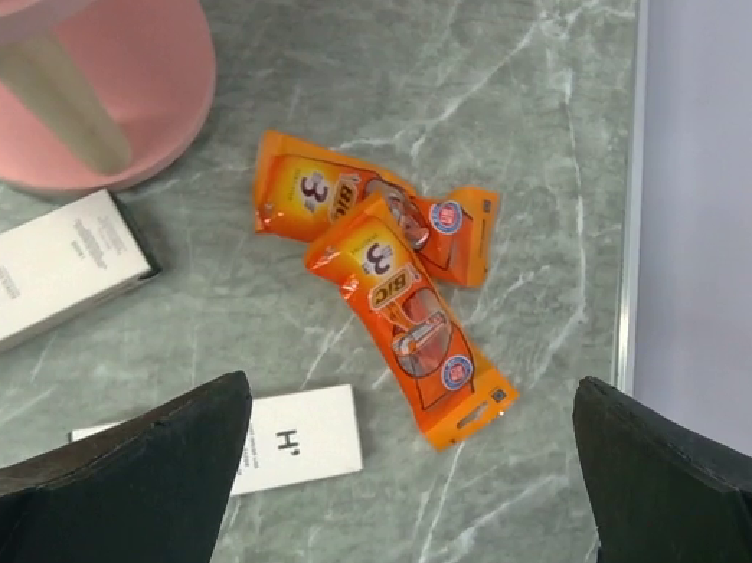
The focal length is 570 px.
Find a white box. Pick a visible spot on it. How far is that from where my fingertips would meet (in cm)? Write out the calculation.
Where the fingertips would meet: at (407, 387), depth ≈ 14.9 cm
White box: at (78, 255), depth ≈ 33.6 cm
Forward = object depth − fingertip depth = 33.6 − 14.9 = 18.7 cm
Right of the fingertips ≈ -20.3 cm
Down from the fingertips ≈ -5.5 cm
Distance = √(forward² + right² + down²) = √(18.7² + (-20.3)² + (-5.5)²) = 28.1 cm
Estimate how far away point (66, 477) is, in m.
0.079
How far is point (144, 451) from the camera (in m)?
0.096
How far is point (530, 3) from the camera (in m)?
0.466
